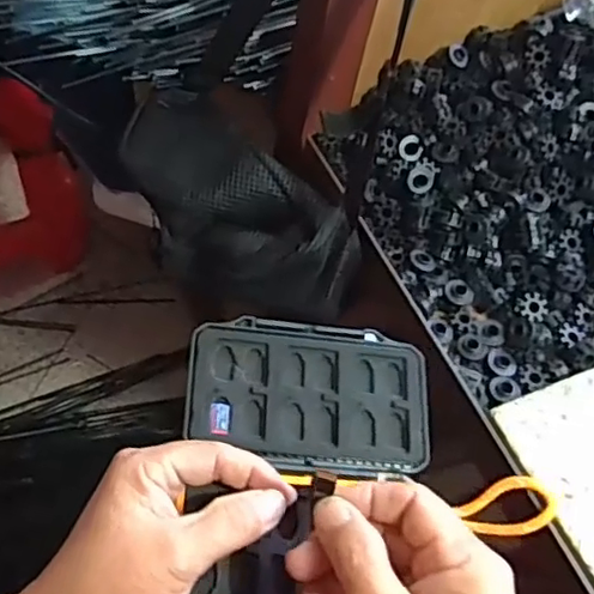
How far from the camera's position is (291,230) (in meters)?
0.489

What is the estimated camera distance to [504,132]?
0.504 metres

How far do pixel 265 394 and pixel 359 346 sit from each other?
6.0 cm

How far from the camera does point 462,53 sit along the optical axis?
526mm

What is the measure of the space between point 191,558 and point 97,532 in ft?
0.135

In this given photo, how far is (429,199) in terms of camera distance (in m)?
0.498

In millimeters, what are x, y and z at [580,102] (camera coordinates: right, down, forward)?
(200, -142, 517)

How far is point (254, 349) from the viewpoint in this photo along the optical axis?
37.1 centimetres

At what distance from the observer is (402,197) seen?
504mm

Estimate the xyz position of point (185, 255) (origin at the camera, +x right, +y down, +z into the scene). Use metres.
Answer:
(-0.093, -0.035, 0.558)

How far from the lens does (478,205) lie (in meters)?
0.503

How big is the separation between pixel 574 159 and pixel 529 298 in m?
0.108

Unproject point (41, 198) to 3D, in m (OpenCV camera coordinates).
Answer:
(-0.502, -0.197, 1.314)

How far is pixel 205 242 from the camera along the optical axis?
21.13 inches

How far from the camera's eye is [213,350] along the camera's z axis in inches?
14.35
